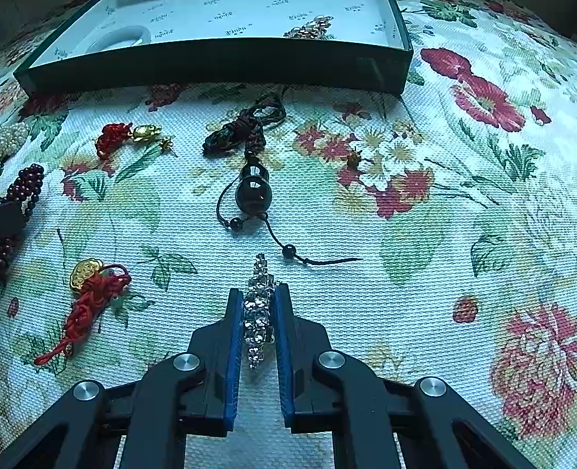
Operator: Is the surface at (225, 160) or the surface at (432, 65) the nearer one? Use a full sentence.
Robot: Of the surface at (225, 160) and the surface at (432, 65), the shallower in depth is the surface at (225, 160).
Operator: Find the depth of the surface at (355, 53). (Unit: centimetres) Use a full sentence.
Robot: The z-distance from the camera to the surface at (355, 53) is 17.0 cm.
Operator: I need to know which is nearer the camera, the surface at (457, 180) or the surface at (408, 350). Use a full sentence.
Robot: When the surface at (457, 180) and the surface at (408, 350) are compared by distance to the camera, the closer is the surface at (408, 350).
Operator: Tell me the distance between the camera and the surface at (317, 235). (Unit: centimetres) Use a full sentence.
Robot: From the viewpoint of this photo, the surface at (317, 235) is 14.7 cm away.
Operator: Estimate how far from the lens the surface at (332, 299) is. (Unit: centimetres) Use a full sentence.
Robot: From the lens, the surface at (332, 299) is about 13.3 cm away.
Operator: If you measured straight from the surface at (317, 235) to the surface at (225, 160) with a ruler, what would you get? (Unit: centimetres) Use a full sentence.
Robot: Measured in 3D, the distance from the surface at (317, 235) to the surface at (225, 160) is 6.5 cm.
